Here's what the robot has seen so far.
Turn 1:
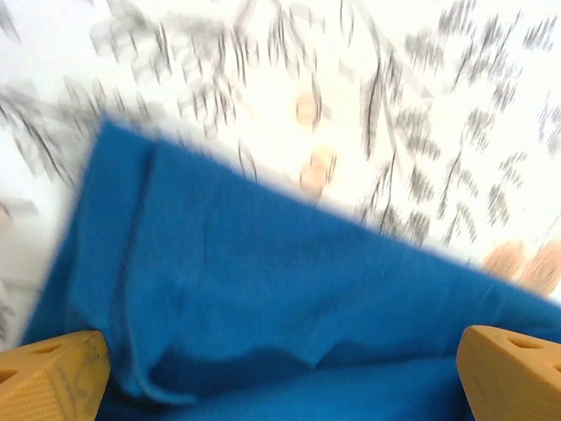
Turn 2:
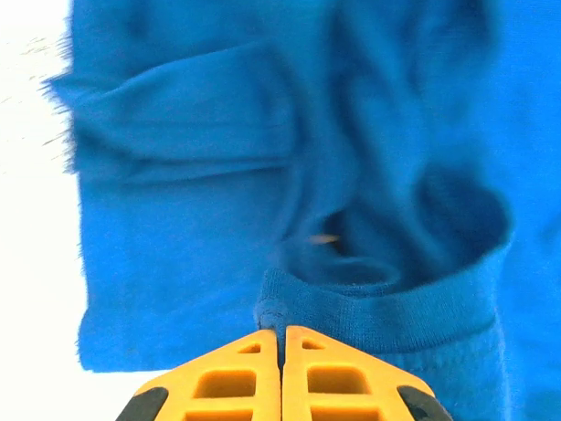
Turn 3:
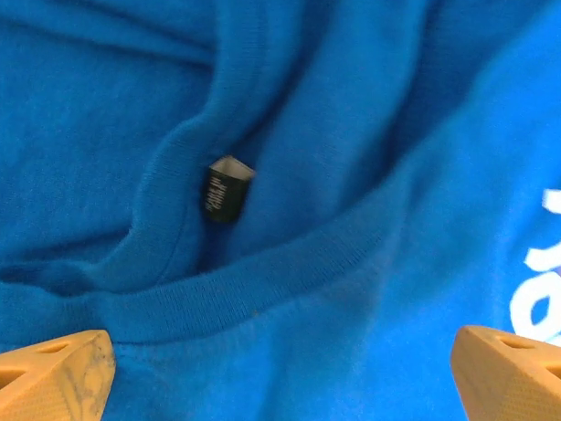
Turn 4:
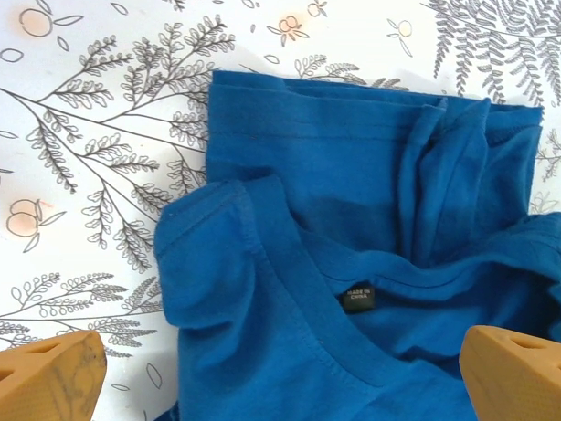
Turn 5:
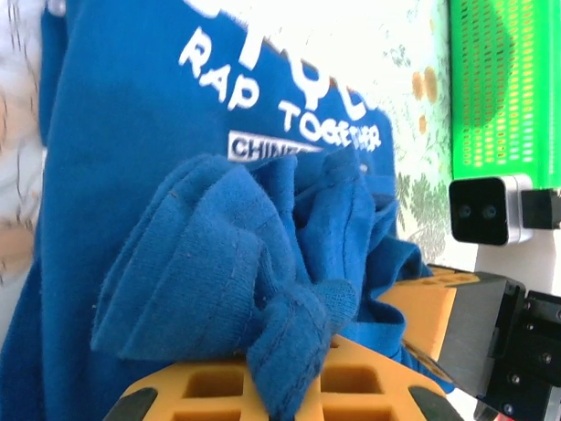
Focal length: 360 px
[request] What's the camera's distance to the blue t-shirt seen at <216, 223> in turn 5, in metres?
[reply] ~0.075 meters
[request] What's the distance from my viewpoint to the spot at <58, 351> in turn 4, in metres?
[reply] ~0.078 meters
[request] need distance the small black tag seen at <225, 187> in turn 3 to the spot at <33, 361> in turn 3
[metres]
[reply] ~0.062 meters
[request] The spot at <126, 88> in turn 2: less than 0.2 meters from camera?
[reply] yes
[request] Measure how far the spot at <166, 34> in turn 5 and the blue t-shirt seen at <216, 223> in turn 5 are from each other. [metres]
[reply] ~0.085 meters
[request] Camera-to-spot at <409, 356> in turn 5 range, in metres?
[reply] ~0.178 meters
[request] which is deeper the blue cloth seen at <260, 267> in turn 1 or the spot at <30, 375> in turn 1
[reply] the blue cloth seen at <260, 267> in turn 1
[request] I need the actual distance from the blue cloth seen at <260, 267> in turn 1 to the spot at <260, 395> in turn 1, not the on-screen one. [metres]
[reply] ~0.046 meters
